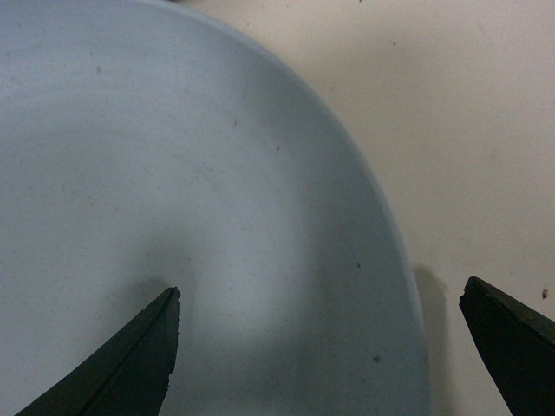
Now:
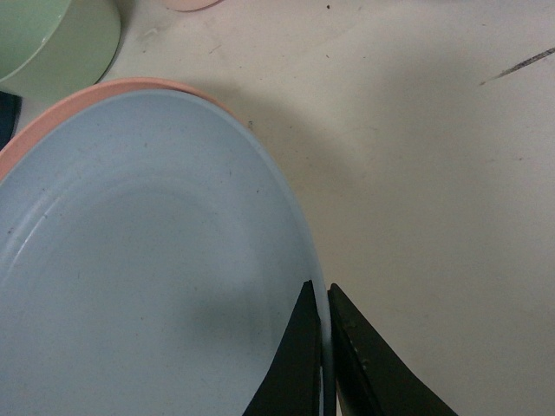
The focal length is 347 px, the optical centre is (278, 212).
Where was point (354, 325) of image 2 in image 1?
on the gripper
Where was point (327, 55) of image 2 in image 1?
out of view
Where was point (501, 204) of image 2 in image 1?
out of view
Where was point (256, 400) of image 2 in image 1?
on the gripper
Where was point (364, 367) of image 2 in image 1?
on the gripper
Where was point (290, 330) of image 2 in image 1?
on the gripper
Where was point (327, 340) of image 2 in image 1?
on the gripper
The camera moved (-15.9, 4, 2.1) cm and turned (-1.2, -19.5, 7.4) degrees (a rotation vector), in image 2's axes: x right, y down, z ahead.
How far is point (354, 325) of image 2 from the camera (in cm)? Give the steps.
Same point in image 1: it moves with the camera, so can't triangulate
Depth ≈ 7.9 cm
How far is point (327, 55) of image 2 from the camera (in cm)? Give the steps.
Same point in image 1: out of view, so can't triangulate
Depth ≈ 18.1 cm
